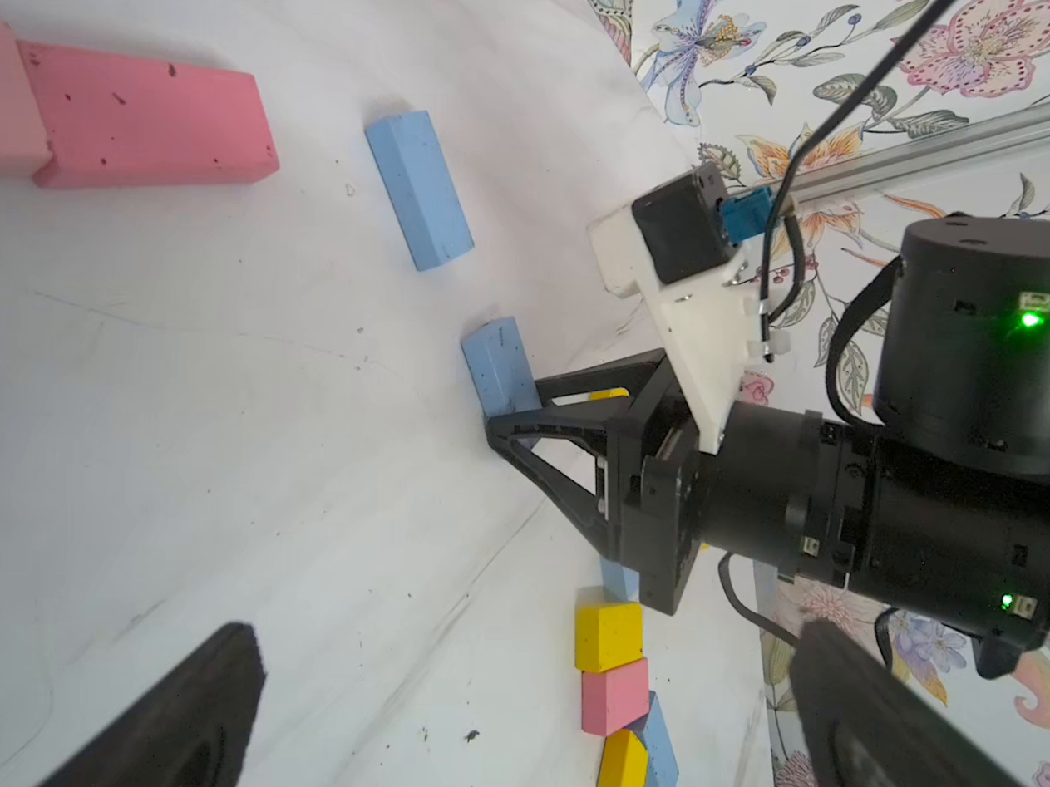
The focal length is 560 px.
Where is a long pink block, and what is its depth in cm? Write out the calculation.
Position in the image: (145, 121)
Edges: (42, 115), (263, 108)
Apparent span = √((263 - 42)² + (115 - 108)²) = 221 px
Actual span ≈ 5.6 cm
Depth = focal length × actual span / apparent span = 560 × 5.6 / 221 = 14.2 cm
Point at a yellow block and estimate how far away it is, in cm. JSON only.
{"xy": [623, 776], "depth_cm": 30.6}
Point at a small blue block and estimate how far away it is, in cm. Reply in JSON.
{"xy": [650, 728], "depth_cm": 34.1}
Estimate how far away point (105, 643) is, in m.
0.135
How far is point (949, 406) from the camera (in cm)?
15.5
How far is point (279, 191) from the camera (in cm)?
19.5
